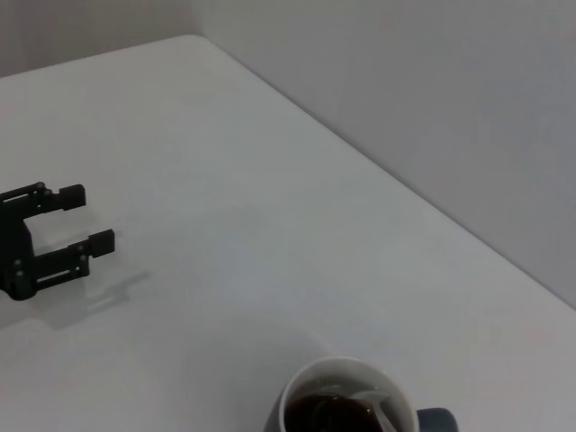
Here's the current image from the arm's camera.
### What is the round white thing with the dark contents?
A mug

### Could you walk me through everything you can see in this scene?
A plain white surface fills most of the view, with a grey area beyond its edges. A white mug with something dark inside and a dark blue handle sits at the bottom, partly cut off. At the left edge, a black two-pronged gripper reaches into view and casts a faint shadow.

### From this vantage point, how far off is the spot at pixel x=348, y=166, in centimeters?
59.4

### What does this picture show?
It shows a black two-fingered gripper over a mostly empty white surface, with a white mug holding something dark at the bottom edge.

